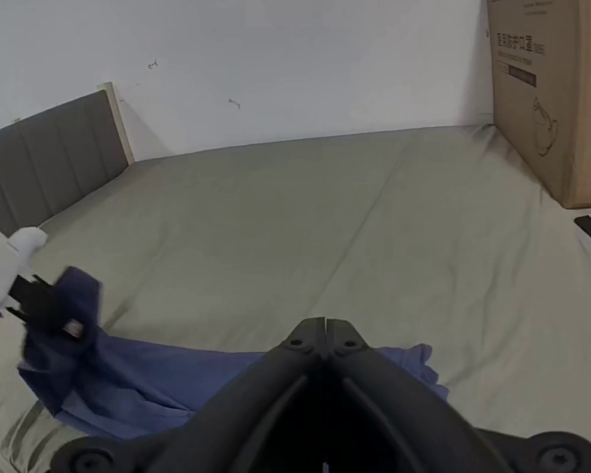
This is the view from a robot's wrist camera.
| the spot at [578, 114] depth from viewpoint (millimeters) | 415 |
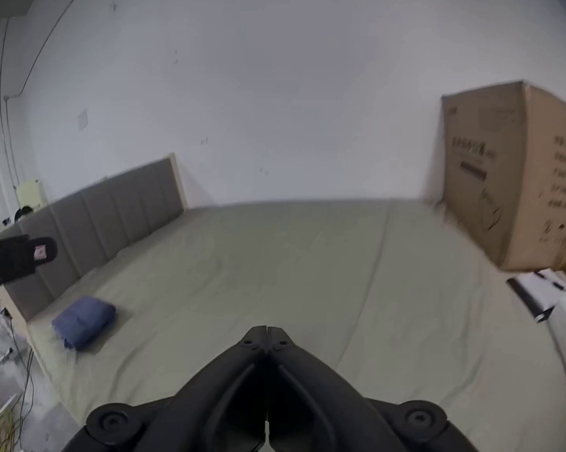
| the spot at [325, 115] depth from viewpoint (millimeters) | 957 |
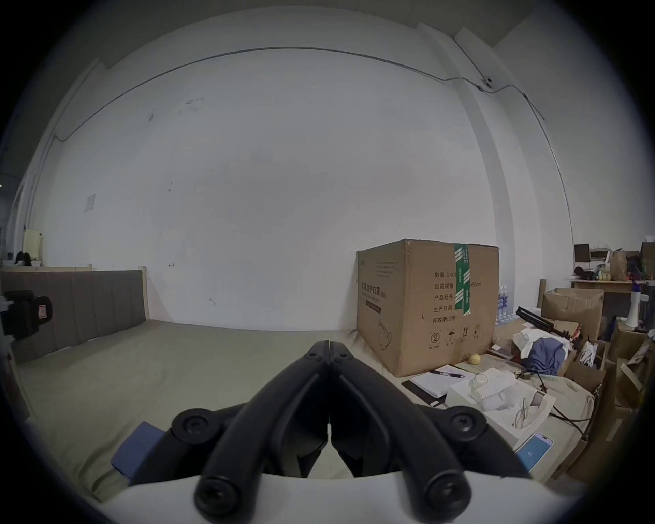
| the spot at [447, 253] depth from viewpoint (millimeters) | 622 |
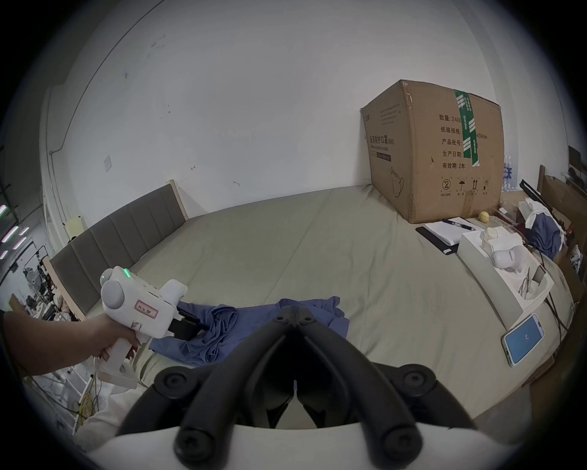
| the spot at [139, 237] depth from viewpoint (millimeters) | 865 |
